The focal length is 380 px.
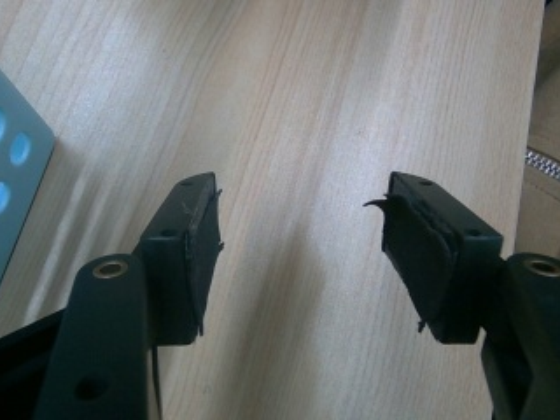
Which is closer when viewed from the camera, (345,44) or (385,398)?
(385,398)

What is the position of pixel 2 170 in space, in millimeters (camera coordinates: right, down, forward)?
(-75, -11, 101)

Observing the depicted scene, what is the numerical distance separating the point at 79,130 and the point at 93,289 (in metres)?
0.09

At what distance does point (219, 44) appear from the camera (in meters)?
0.15

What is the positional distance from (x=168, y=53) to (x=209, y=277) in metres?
0.10

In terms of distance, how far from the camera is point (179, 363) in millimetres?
123

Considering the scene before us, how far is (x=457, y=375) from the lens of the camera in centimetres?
13.9

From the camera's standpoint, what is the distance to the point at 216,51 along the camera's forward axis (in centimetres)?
14.7

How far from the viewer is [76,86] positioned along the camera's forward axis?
5.31 inches

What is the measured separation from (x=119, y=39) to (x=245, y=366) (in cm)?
12.7

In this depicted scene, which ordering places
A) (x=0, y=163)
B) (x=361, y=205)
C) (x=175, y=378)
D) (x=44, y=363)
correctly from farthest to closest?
(x=361, y=205), (x=175, y=378), (x=0, y=163), (x=44, y=363)

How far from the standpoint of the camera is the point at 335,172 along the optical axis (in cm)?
14.6

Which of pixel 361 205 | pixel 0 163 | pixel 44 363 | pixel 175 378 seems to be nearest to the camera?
pixel 44 363

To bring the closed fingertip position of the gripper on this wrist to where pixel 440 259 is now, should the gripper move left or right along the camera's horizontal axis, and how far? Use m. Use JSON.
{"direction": "right", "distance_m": 0.029}

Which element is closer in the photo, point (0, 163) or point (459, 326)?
point (459, 326)

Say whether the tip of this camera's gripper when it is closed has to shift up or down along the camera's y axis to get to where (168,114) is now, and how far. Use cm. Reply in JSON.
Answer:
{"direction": "up", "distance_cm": 3.0}

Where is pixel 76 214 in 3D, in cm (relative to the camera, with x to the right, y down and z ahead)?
(-6.8, 0.1, 12.7)

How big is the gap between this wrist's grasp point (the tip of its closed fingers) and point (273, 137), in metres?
0.04

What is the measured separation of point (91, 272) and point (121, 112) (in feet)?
0.28

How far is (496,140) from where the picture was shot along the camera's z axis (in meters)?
0.16

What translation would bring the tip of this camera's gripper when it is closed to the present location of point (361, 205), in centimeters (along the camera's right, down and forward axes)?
(2.7, 0.3, 3.7)

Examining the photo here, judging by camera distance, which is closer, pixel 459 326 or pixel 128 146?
pixel 459 326

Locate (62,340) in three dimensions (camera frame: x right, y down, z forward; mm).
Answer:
(-32, 19, 55)

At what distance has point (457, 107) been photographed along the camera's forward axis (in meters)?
0.16

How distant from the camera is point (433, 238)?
80mm

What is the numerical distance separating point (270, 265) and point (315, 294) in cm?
1.9

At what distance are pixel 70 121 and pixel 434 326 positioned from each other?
0.429ft
